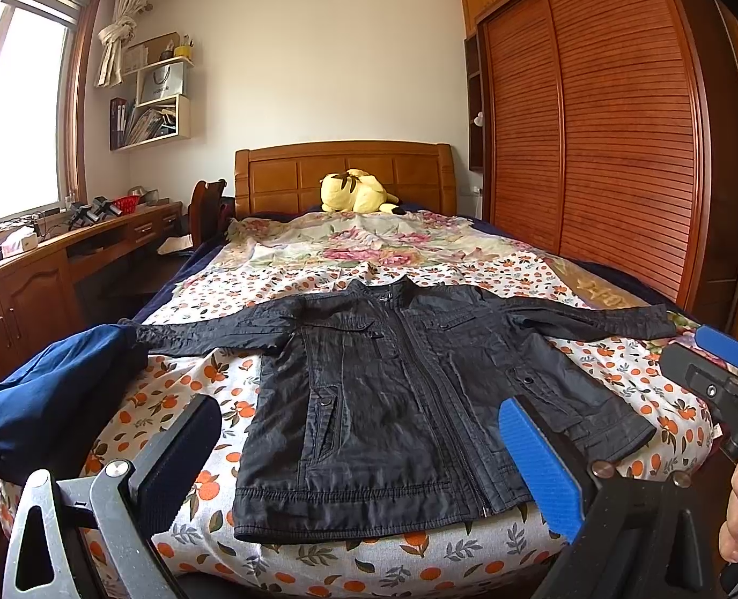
Need to know the nearer one: point (x=588, y=411) or point (x=539, y=312). Answer: Point (x=588, y=411)
Quick one: depth of point (x=626, y=156) in cm? Say it as you would aloud. Answer: Seventy-nine centimetres
Figure out whether point (x=234, y=333) or point (x=407, y=129) is nearer the camera. Answer: Point (x=234, y=333)
If I'm looking through this camera, how far away is point (x=134, y=198) in cm? Say it as you would aloud. Answer: One hundred fifty-three centimetres
